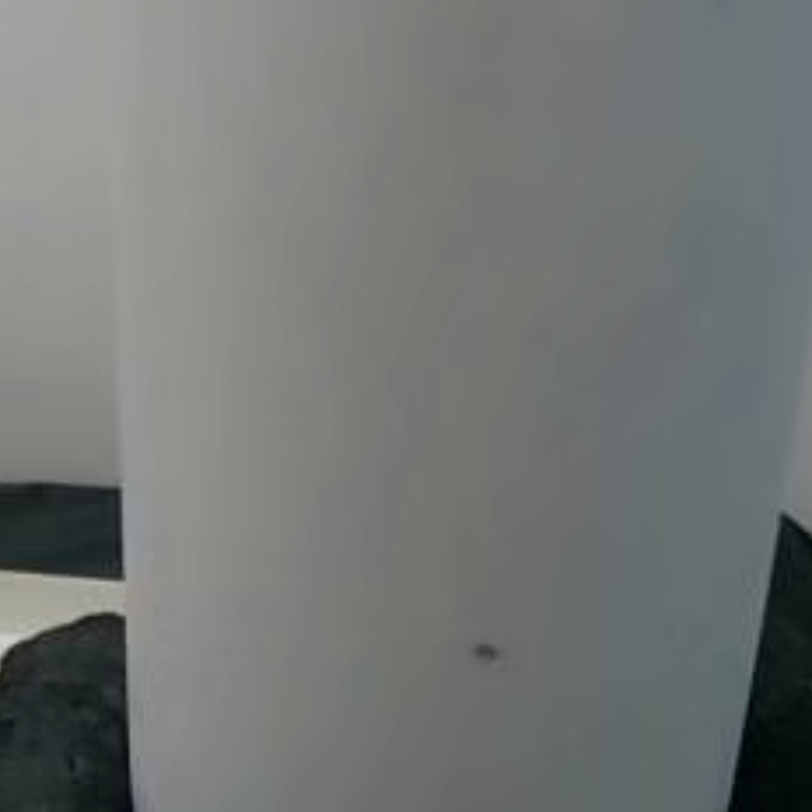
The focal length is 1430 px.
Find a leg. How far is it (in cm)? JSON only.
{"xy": [481, 568], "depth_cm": 5.7}
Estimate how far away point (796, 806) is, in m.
0.067
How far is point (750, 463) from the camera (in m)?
0.060
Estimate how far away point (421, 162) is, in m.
0.054
